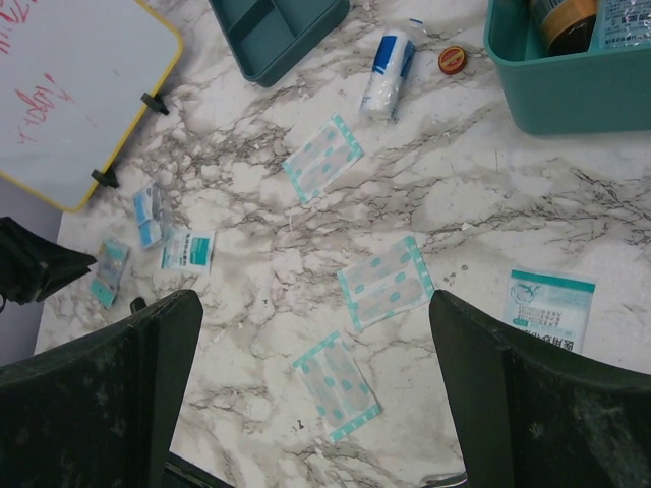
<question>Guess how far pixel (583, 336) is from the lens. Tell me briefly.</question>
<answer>Around 299 mm.</answer>
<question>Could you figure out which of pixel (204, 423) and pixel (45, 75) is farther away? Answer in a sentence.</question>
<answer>Pixel (45, 75) is the farther one.</answer>
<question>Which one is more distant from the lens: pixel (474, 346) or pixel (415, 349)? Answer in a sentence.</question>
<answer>I'd go with pixel (415, 349).</answer>
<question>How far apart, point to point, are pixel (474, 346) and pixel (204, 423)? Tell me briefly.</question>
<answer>approx 463 mm</answer>
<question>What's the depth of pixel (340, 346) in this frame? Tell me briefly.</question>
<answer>About 403 mm.</answer>
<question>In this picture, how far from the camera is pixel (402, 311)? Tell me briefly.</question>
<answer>Around 375 mm.</answer>
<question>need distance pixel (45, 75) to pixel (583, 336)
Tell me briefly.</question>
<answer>Roughly 731 mm.</answer>
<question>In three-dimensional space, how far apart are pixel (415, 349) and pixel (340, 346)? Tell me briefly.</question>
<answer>Roughly 79 mm in a straight line.</answer>
